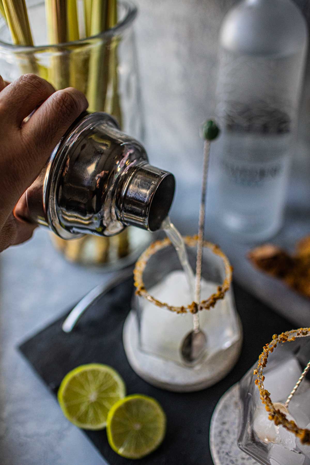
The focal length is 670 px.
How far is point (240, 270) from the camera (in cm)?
64.7
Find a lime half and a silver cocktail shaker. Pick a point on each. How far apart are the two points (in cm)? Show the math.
Lime half: pixel (90, 395), depth ≈ 53.2 cm
Silver cocktail shaker: pixel (97, 183), depth ≈ 44.0 cm
Offset in the image plane ≈ 16.1 cm
Depth offset = 53.2 − 44.0 = 9.2 cm
Straight-line distance = √(offset in the image plane² + depth offset²) = √(16.1² + 9.2²) = 18.5 cm
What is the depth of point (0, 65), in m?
0.532
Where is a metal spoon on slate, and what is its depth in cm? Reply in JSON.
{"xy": [197, 335], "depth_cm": 52.3}
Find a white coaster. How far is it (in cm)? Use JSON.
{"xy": [173, 369], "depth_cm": 54.1}
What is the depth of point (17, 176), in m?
0.415
